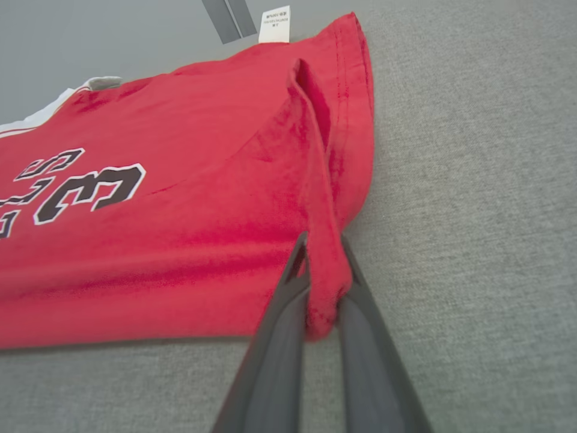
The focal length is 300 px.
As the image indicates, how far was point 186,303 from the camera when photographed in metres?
0.123

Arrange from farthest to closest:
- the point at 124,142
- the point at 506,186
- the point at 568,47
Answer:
the point at 124,142 > the point at 568,47 > the point at 506,186

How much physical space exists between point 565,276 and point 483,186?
44 mm

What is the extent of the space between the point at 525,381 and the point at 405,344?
36mm

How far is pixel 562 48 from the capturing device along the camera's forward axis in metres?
0.154

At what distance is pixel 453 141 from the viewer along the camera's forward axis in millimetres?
137

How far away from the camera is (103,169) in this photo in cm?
20.0

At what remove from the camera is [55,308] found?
142mm

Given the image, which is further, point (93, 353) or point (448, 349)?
point (93, 353)

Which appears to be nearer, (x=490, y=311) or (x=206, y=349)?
(x=490, y=311)

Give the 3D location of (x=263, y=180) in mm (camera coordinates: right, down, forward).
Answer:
(-12, -17, 144)

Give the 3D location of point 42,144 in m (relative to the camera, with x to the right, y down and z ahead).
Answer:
(-0.202, -0.060, 0.254)

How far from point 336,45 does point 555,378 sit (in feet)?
0.697

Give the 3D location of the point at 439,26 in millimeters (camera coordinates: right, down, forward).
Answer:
(108, -136, 203)

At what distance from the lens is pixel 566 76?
0.140m

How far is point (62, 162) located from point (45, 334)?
0.135 metres

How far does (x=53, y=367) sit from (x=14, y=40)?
2.570 feet

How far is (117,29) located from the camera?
1.947 feet

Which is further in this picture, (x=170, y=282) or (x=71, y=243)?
(x=71, y=243)

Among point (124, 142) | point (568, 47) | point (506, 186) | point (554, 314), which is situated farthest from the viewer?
point (124, 142)

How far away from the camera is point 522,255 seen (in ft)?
0.329

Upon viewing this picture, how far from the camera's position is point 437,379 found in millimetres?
90

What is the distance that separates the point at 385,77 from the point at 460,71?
0.141ft
